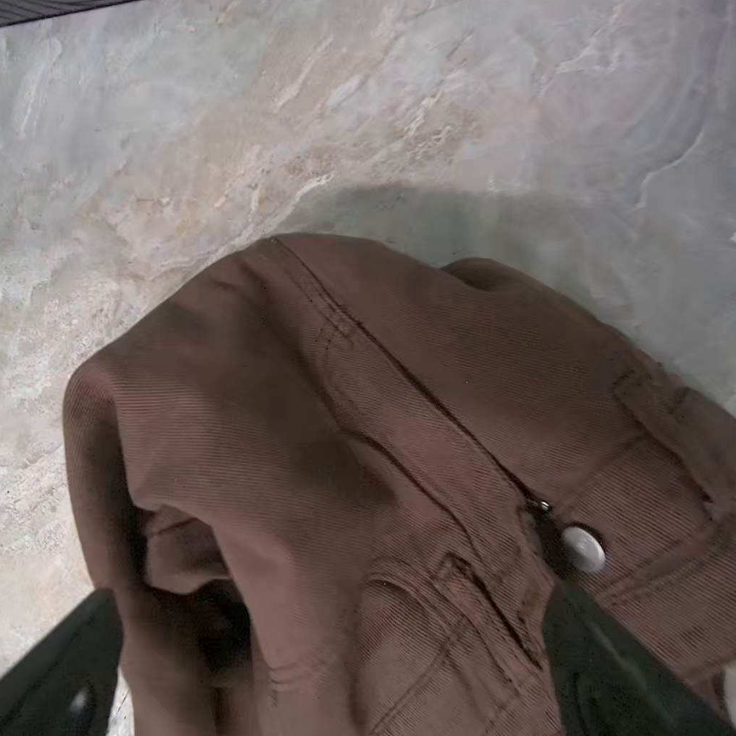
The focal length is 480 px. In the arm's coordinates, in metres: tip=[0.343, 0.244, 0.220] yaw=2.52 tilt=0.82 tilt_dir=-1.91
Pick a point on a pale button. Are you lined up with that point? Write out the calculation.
Pale button: at (583, 546)
Where the gripper would land if lowered straight down: (415, 550)
Gap right in the image ≈ 0.066 m
Gap up in the image ≈ 0.004 m
Image right, in the arm's axes = (cos(yaw), sin(yaw)) = (cos(2.52), sin(2.52)) = (-0.813, 0.582)
Image up, in the arm's axes = (-sin(yaw), cos(yaw)) = (-0.582, -0.813)
Move = gap right × image right + gap up × image up = 0.066 × (-0.813, 0.582) + 0.004 × (-0.582, -0.813) = (-0.056, 0.035) m
Target = tip + move = (0.343, 0.244) + (-0.056, 0.035) = (0.287, 0.279) m
Length of the move = √((-0.056)² + 0.035²) = 0.066 m
Lined up (within 0.02 m)? 0.066 ≥ 0.02, so no
